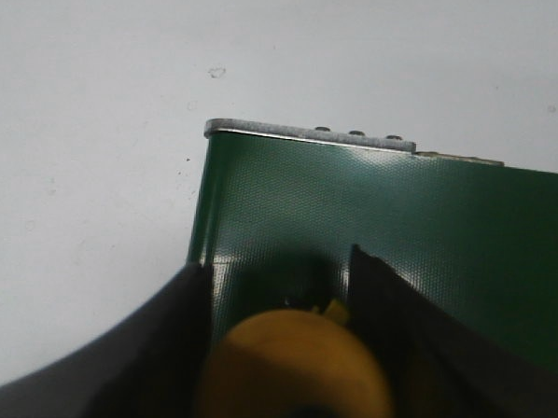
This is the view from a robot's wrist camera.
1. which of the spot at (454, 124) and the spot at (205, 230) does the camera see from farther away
the spot at (454, 124)
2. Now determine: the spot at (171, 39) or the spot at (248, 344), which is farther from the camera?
the spot at (171, 39)
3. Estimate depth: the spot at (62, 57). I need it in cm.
25.5 cm
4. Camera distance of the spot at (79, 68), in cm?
25.4 cm
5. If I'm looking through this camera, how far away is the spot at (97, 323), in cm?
23.1 cm
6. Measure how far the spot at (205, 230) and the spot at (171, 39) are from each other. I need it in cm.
13.9 cm
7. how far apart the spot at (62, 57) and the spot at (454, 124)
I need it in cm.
22.0 cm
